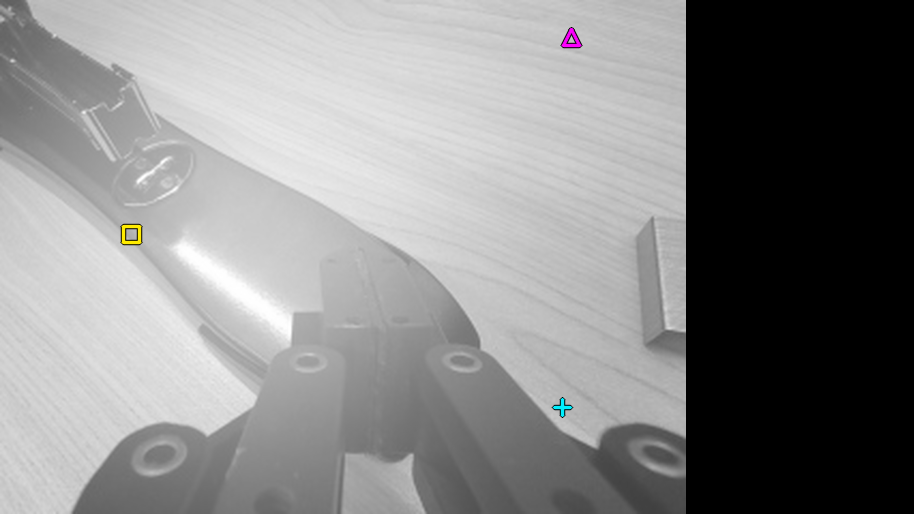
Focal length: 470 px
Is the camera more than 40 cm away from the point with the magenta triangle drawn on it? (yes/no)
no
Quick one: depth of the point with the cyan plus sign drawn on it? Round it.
11 cm
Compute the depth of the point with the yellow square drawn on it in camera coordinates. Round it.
14 cm
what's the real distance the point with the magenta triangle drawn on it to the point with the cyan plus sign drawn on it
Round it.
15 cm
